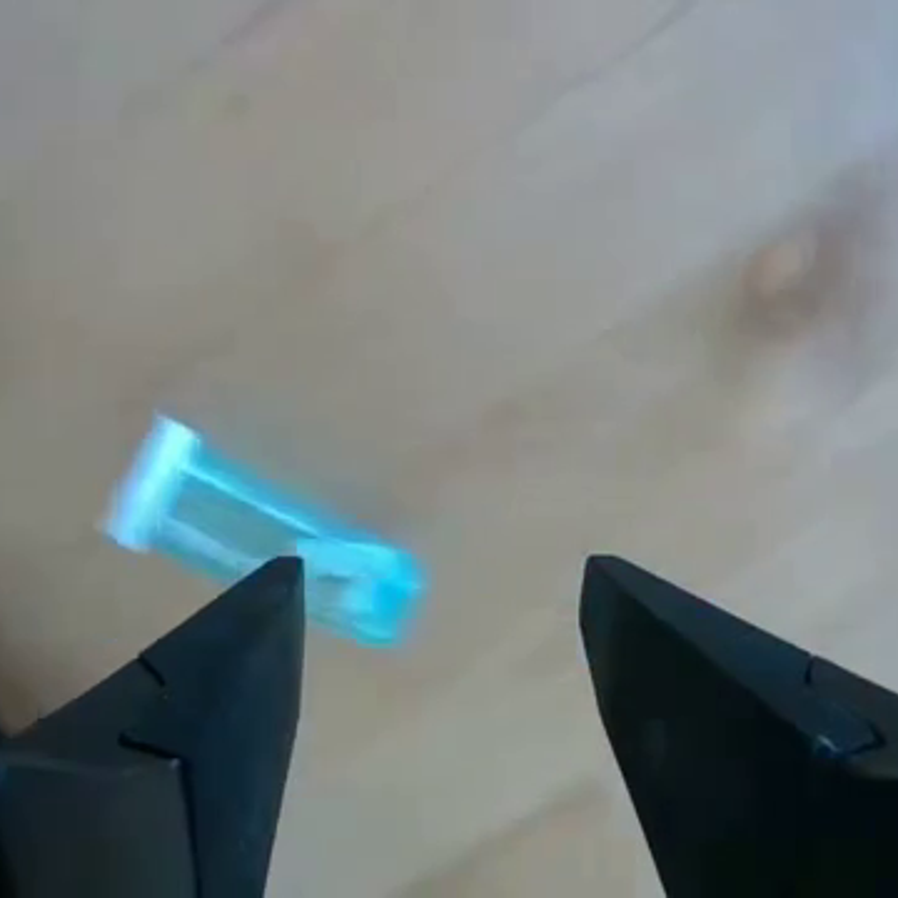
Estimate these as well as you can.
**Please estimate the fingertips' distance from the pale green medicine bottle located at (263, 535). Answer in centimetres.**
I'd put it at 8.2 cm.

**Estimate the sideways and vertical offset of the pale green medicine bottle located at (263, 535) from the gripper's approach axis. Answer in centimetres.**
It's 3.3 cm left and 2.4 cm down in the gripper's frame.

